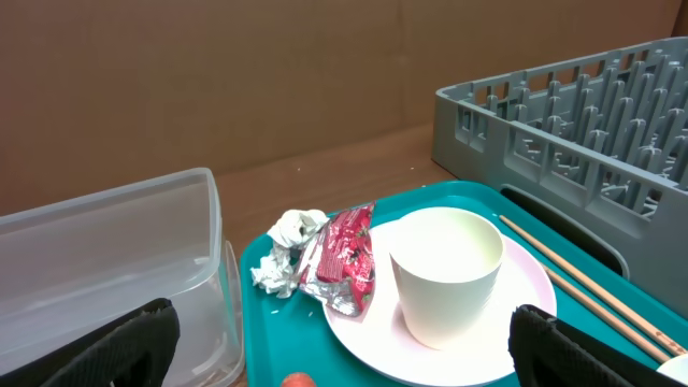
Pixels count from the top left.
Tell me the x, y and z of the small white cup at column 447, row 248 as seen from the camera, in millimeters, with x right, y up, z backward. (76, -41, -260)
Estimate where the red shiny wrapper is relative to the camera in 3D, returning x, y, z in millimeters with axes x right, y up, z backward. (-8, -59, -301)
